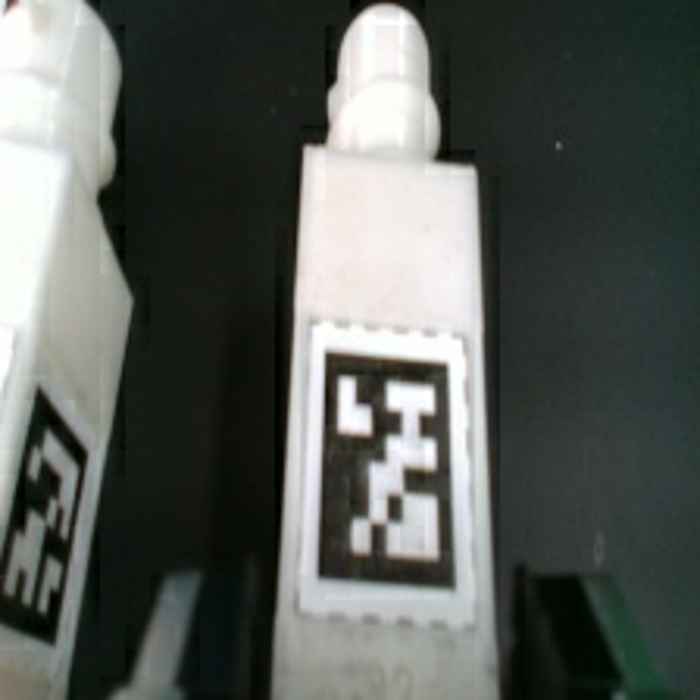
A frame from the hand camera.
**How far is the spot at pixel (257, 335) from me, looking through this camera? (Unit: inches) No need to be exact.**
About 4 in from the camera.

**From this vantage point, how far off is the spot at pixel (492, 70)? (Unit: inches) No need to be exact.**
Maybe 5 in.

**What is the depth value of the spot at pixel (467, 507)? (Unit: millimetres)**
It's about 71 mm away.

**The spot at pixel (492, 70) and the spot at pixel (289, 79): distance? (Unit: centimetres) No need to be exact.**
About 5 cm, straight-line.

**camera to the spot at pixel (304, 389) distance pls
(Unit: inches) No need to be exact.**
Approximately 3 in.

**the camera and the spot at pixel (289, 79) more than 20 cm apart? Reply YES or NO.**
NO.

